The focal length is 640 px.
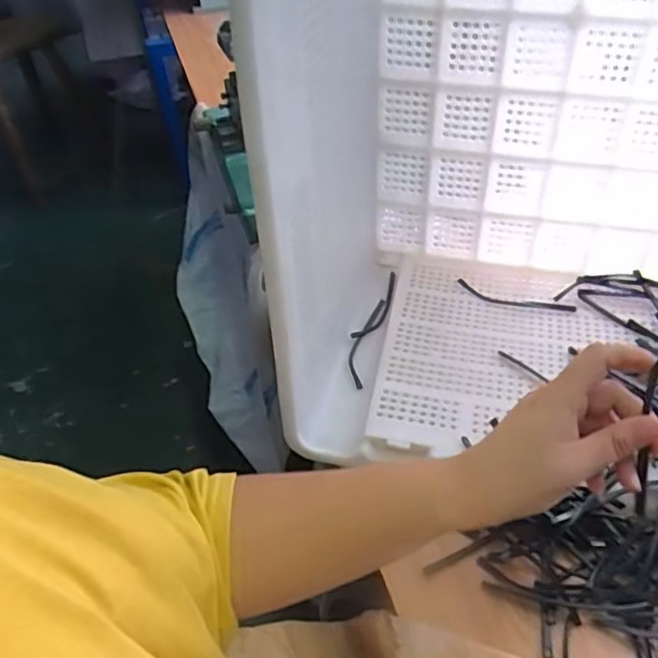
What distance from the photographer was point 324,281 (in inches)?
23.73

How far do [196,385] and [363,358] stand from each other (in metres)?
1.08

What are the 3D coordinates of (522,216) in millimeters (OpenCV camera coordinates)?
(222, -128, 714)

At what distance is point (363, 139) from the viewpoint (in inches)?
26.08

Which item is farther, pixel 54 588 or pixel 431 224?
pixel 431 224

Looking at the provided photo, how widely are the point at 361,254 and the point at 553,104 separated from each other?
248mm

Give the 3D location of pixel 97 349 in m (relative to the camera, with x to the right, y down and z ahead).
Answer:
(-0.647, 0.056, 1.833)

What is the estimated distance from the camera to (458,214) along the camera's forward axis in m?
0.74

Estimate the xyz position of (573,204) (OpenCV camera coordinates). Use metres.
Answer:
(0.270, -0.138, 0.687)

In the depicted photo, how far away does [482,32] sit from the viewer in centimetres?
60.5

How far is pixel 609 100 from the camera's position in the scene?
1.999 ft

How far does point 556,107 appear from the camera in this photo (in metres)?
0.63

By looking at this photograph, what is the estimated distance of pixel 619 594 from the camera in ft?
1.55

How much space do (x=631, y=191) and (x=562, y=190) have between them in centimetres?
7.2

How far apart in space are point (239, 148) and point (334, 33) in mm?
436

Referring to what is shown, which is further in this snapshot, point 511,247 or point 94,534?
point 511,247

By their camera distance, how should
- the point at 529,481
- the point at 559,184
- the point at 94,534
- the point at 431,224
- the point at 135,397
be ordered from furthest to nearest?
1. the point at 135,397
2. the point at 431,224
3. the point at 559,184
4. the point at 529,481
5. the point at 94,534

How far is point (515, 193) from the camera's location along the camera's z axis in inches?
27.56

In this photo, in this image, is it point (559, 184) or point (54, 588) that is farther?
point (559, 184)

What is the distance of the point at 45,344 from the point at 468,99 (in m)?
1.56

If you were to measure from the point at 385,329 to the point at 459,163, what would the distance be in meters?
0.20

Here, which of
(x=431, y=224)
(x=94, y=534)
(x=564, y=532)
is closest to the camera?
(x=94, y=534)

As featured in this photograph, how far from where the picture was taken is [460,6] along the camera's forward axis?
0.60 meters
